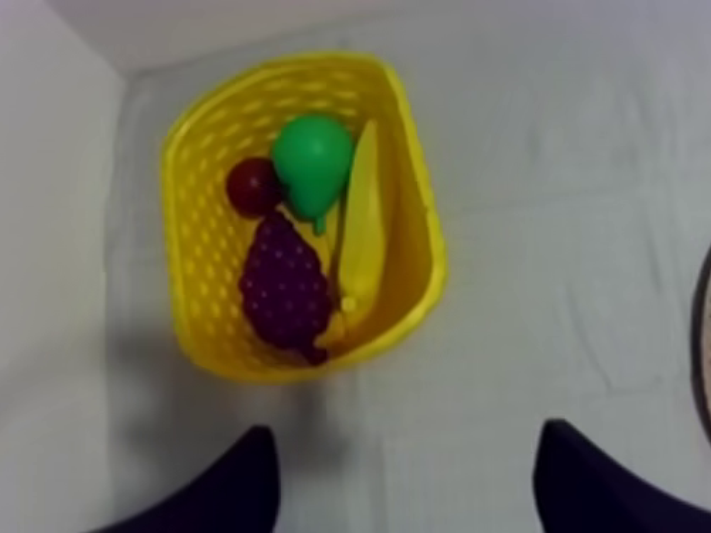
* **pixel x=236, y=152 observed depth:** 17.3 inches
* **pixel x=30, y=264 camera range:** 15.9 inches
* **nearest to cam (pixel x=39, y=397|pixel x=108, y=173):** pixel x=39, y=397
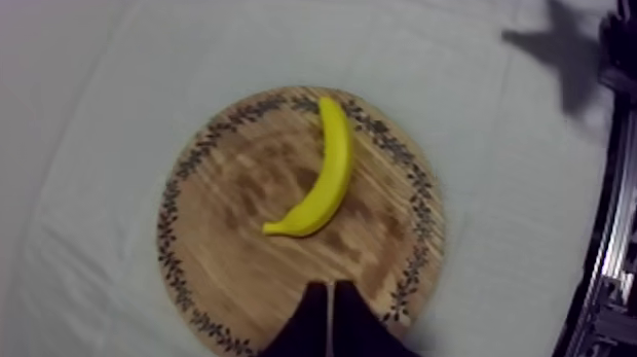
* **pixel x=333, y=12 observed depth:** 19.5 inches
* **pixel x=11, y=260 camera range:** 16.8 inches
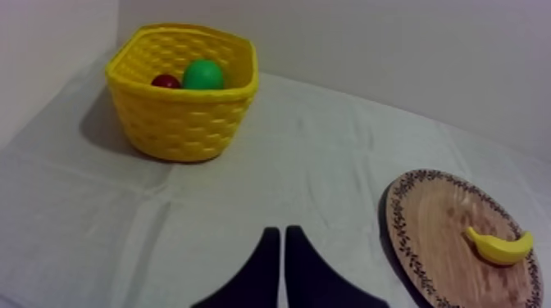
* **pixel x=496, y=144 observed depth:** 24.7 inches
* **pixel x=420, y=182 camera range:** 17.4 inches
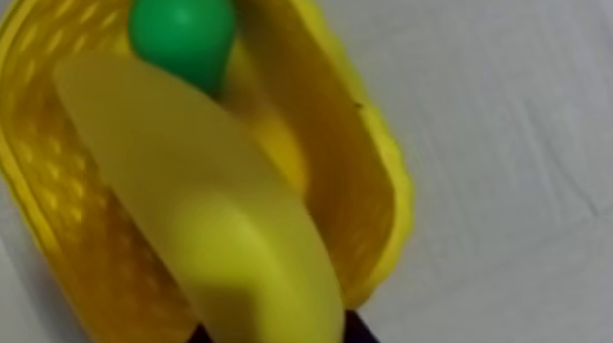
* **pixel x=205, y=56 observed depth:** 10.5 inches
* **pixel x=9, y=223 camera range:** 14.5 inches
